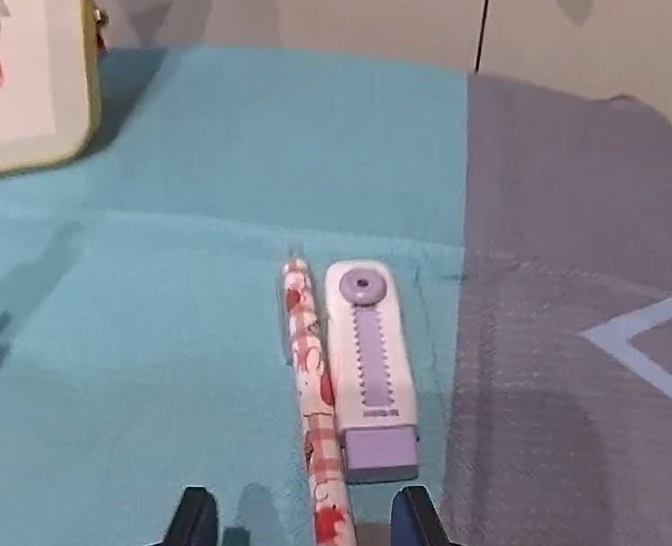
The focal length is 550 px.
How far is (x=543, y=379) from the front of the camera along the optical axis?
0.570 feet

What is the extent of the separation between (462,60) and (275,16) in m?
0.188

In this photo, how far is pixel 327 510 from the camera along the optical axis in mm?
127

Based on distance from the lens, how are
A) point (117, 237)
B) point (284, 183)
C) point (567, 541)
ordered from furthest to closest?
1. point (284, 183)
2. point (117, 237)
3. point (567, 541)

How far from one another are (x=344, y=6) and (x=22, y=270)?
407 mm

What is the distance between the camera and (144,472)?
149 millimetres

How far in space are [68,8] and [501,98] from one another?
244 millimetres

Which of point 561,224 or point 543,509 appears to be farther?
point 561,224

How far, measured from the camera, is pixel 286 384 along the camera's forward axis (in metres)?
0.172

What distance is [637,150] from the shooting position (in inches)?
11.30

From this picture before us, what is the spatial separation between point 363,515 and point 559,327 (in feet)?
0.327

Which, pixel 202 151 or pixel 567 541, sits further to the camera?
pixel 202 151

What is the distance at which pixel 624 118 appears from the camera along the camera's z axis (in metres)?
0.316

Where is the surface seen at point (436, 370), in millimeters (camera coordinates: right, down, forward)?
(33, 31, 176)

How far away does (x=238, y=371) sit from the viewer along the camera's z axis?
17.5 cm

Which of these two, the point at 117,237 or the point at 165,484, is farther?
the point at 117,237

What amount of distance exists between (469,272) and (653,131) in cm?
20.9

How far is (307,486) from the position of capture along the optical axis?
0.147 metres

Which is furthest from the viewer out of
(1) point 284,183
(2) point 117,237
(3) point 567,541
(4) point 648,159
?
(4) point 648,159

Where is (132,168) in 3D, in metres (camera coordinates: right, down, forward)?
(-0.099, -0.054, 0.257)

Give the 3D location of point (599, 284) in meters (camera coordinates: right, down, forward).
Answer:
(0.106, 0.002, 0.204)

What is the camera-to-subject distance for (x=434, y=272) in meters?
0.206

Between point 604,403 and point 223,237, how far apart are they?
156 millimetres
